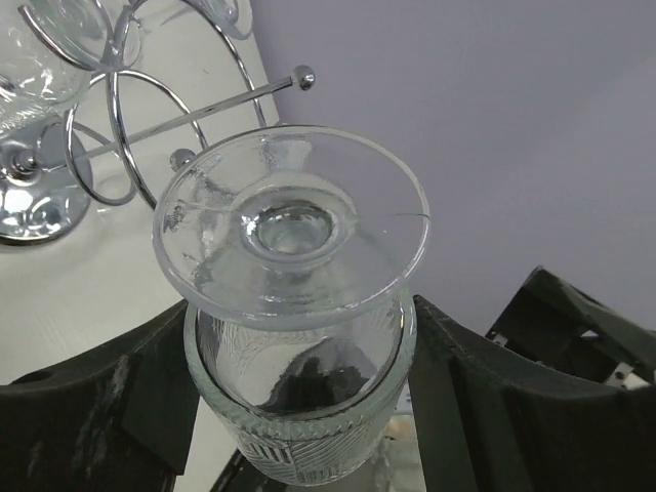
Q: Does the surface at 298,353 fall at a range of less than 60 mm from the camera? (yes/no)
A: no
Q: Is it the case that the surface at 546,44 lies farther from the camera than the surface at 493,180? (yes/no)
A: no
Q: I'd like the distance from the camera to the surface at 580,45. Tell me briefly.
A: In this image, the depth of the surface at 580,45 is roughly 640 mm.
